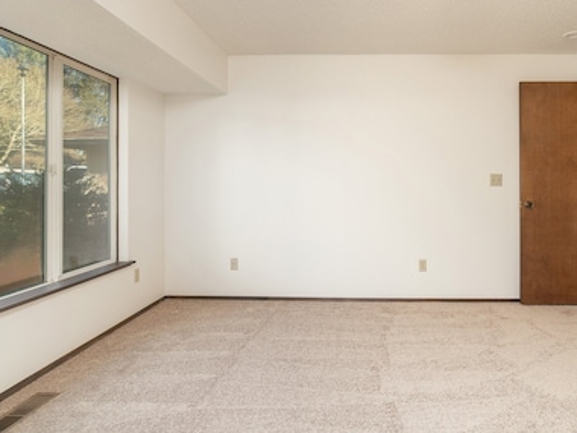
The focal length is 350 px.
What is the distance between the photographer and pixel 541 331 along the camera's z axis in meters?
2.51

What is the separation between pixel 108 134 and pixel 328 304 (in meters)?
2.48

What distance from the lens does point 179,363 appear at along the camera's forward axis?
251 centimetres

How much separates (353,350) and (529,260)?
1994mm

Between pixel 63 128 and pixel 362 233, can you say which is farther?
pixel 362 233

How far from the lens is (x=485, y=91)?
9.97 feet

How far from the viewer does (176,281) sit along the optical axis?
3884mm

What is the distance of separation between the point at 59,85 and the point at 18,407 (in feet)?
6.53

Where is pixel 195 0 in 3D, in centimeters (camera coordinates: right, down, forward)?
(-62, -152, 241)

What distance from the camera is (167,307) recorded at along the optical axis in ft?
11.9

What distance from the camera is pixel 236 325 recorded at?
3074 millimetres

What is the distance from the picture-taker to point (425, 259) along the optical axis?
3.33 metres

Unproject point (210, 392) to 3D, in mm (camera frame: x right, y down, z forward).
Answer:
(-394, 961, 2150)

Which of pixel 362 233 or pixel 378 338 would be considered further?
pixel 362 233

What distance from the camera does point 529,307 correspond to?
301cm

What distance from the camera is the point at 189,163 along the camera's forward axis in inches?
148

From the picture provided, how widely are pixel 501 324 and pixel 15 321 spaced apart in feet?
10.9

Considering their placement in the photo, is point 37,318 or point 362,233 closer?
point 37,318

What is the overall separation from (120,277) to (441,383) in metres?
2.60

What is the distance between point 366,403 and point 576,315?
2284 millimetres

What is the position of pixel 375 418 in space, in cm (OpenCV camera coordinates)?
(46, 99, 178)
